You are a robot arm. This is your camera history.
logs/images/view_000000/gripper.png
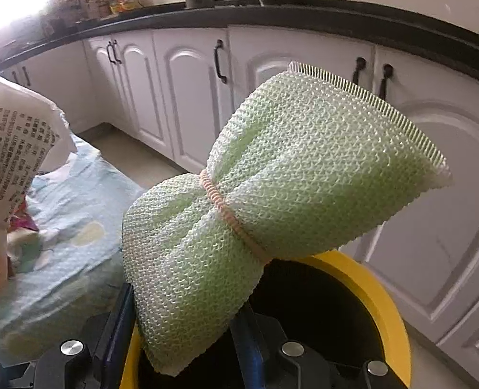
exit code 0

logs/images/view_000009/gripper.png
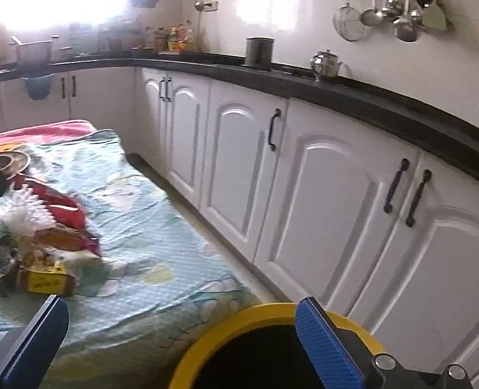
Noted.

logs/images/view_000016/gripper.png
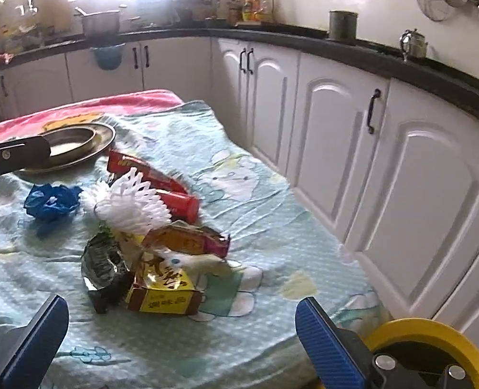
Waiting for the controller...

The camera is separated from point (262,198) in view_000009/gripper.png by 973 mm.
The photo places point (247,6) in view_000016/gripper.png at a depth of 1761 mm.
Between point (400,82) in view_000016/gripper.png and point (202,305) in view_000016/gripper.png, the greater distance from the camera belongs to point (400,82) in view_000016/gripper.png.
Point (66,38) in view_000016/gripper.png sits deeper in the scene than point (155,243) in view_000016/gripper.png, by 1303 mm.
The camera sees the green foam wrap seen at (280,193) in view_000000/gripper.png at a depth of 90 mm.
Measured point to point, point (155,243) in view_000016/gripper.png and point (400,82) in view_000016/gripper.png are 706 mm apart.
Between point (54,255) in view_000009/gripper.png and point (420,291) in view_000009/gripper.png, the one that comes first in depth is point (54,255) in view_000009/gripper.png.
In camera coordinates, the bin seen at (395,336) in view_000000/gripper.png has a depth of 232 mm.
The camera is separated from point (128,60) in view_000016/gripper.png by 1439 mm.
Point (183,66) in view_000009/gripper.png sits 1163 mm from the camera.
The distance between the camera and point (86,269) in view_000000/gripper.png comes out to 235 mm.
